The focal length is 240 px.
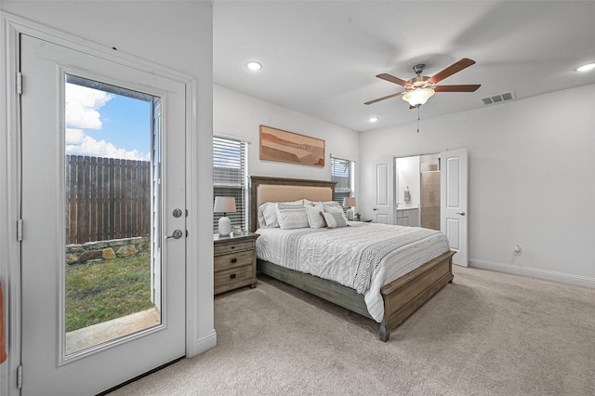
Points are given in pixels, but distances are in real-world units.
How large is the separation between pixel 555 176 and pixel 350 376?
171 inches

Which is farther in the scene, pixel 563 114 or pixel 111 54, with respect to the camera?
pixel 563 114

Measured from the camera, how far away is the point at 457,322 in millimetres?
2393

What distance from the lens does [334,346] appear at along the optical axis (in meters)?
2.03

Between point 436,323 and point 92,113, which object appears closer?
point 92,113

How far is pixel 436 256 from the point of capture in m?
3.08

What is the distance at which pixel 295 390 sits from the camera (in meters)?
1.56

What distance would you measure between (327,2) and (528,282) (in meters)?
4.51

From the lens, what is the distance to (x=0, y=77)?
1.20 metres

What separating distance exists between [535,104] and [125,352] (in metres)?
5.88

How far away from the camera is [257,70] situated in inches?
123

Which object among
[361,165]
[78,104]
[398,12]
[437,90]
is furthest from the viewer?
[361,165]

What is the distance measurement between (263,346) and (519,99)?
5.13 metres

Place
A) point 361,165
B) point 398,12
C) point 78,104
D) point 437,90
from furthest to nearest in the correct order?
point 361,165 > point 437,90 > point 398,12 > point 78,104

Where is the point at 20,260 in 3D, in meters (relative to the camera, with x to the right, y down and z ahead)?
(-1.44, 0.33, 1.27)

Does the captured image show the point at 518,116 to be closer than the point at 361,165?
Yes

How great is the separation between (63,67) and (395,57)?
2.94 metres

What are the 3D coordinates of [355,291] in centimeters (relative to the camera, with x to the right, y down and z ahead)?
(56, 90, 236)

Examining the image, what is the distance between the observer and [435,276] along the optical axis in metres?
3.02

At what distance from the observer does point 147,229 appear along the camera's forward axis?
172cm

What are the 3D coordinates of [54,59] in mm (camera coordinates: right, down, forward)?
(-1346, -769, 1353)

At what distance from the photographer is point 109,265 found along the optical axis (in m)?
1.58

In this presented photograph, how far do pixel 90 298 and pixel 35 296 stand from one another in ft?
0.83
